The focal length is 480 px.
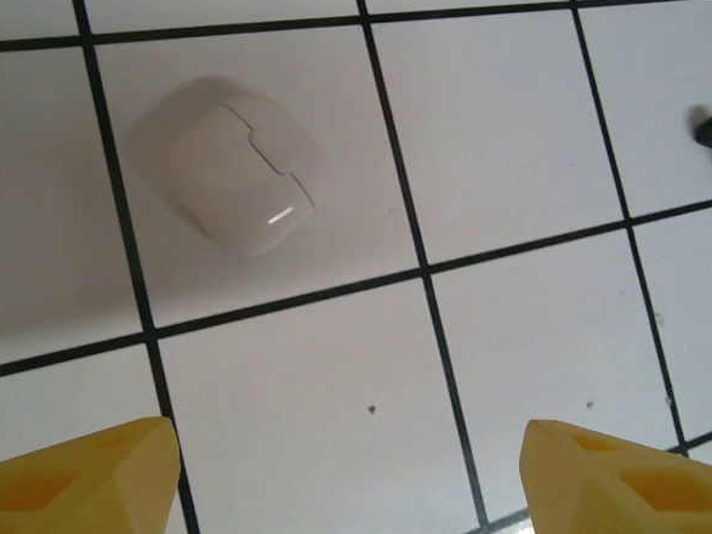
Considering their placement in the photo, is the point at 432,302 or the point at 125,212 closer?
the point at 125,212

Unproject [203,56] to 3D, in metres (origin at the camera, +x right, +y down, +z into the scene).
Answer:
(-0.054, -0.074, 0.166)

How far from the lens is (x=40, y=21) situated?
0.499 feet

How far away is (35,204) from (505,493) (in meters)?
0.19

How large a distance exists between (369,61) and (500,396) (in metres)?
0.14

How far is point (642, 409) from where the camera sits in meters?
0.21

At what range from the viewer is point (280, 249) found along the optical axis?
6.62 inches

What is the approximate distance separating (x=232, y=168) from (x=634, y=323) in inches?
7.03

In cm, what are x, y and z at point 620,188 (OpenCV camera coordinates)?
(11.6, -3.4, 21.3)

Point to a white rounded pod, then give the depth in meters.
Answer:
(241, 163), 0.153 meters

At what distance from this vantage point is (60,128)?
151mm

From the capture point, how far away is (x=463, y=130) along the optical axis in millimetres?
193

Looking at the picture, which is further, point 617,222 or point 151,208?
point 617,222

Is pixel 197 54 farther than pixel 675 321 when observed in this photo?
No

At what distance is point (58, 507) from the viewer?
0.202ft

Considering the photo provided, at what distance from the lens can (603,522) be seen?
2.82 inches

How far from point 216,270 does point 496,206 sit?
0.11 m

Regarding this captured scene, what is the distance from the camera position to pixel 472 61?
19.7 centimetres
